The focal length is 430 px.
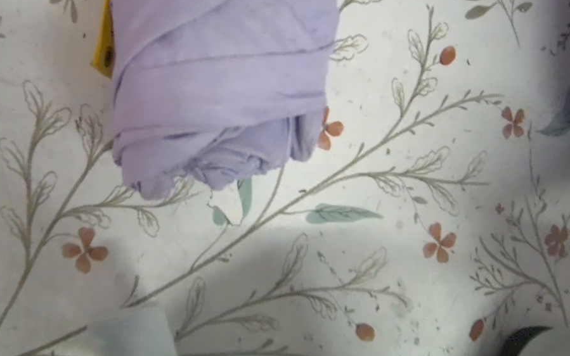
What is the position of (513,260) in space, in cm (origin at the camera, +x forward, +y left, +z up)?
(18.2, -7.9, -2.7)

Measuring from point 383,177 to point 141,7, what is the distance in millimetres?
100

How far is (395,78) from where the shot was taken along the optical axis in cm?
15.6

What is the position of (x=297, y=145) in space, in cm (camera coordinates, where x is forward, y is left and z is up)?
(11.0, -0.2, 0.8)

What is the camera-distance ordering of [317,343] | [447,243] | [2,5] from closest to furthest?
[2,5]
[317,343]
[447,243]

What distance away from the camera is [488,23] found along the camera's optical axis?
0.570 feet

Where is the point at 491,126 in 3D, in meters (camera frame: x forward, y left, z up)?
(0.176, -0.070, 0.018)

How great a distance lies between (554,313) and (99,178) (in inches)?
6.85

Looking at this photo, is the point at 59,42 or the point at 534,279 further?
the point at 534,279

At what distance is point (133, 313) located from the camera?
11.8cm

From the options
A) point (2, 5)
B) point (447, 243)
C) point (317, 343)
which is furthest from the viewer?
point (447, 243)

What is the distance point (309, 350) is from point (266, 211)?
45mm

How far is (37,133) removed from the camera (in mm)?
104

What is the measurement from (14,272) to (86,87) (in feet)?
0.170

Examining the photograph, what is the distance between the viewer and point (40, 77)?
104mm

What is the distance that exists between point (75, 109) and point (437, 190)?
0.407ft

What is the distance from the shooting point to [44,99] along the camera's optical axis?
0.104 meters

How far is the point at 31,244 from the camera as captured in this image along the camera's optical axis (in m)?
0.104

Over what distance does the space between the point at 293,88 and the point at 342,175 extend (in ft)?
0.181

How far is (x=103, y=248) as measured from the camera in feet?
0.372

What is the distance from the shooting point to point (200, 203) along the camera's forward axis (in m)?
0.126

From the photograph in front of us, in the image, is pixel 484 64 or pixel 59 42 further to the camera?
pixel 484 64
